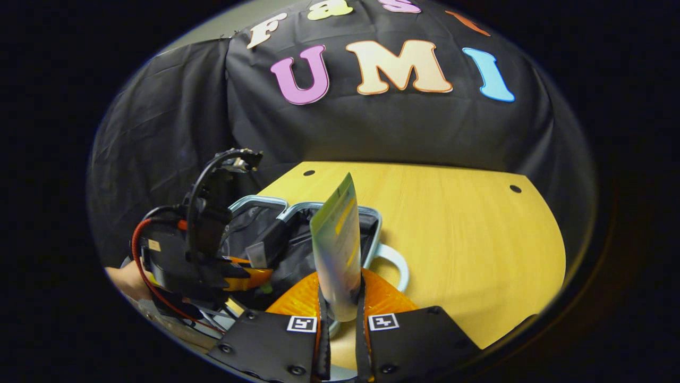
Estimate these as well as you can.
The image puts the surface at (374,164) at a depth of 72cm.
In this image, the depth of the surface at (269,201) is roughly 47cm.
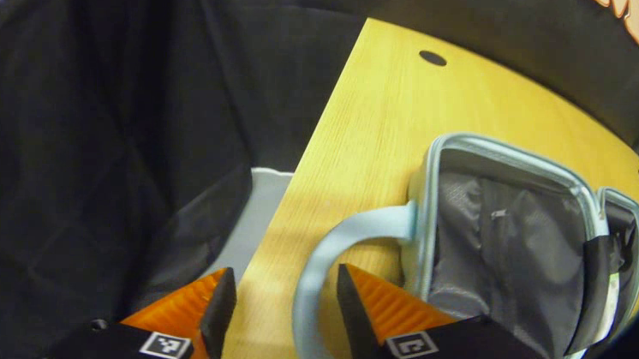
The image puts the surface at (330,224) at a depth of 21cm.
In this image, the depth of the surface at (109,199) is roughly 35cm.
